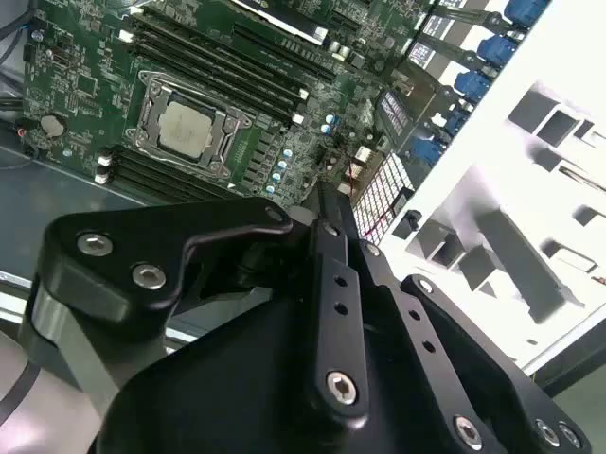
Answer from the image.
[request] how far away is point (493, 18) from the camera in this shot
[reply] 191 millimeters
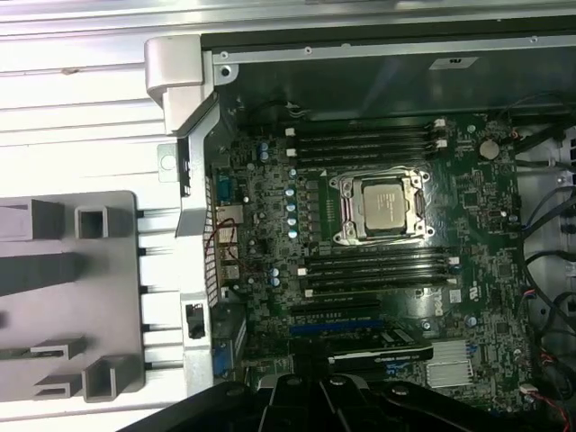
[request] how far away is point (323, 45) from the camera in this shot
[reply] 212 millimeters
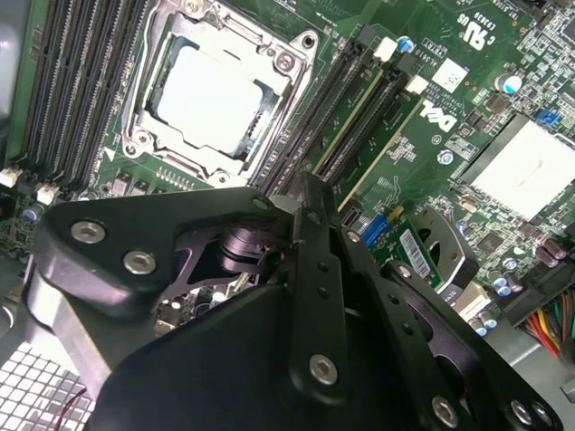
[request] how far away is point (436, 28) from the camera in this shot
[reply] 161 millimeters
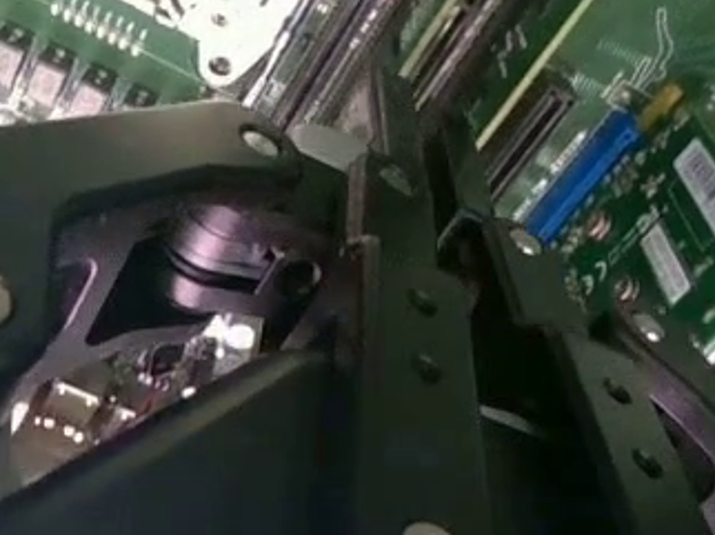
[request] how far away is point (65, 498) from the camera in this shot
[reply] 66 millimeters
